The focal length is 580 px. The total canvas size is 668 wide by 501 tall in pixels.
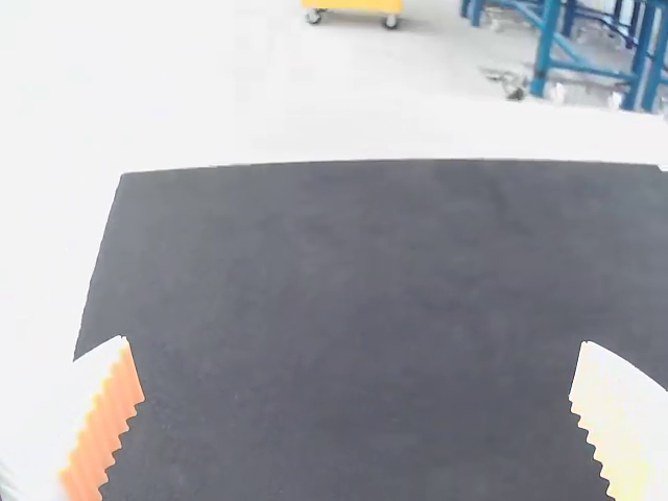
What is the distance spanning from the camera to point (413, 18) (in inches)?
166.28

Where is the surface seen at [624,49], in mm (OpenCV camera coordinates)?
(2364, -1888, 4301)

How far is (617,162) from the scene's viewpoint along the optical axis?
927mm

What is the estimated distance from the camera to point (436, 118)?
97.9cm

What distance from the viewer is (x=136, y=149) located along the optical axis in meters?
0.846

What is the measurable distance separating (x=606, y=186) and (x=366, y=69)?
2.588m

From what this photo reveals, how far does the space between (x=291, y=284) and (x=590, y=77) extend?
3469 millimetres

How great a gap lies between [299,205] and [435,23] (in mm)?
3902

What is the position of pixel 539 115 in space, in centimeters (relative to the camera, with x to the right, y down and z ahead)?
(34.7, -28.2, 103.9)

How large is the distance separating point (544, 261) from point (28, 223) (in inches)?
27.70

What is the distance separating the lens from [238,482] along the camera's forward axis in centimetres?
44.3

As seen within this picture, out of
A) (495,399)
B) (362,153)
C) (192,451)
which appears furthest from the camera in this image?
(362,153)

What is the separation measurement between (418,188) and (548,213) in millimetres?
190

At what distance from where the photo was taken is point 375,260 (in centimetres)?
67.4

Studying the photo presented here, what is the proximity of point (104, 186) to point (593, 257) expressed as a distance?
693 millimetres

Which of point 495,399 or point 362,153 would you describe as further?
point 362,153

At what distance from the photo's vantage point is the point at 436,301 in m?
0.628

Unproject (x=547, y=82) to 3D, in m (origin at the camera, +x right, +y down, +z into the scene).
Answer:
(1.153, -1.095, 3.229)

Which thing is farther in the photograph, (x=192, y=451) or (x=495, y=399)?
(x=495, y=399)

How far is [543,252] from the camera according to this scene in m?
0.707

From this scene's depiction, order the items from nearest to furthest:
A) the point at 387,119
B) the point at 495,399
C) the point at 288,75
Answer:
the point at 495,399
the point at 387,119
the point at 288,75

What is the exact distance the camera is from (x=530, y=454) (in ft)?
1.572

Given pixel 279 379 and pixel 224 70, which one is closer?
pixel 279 379
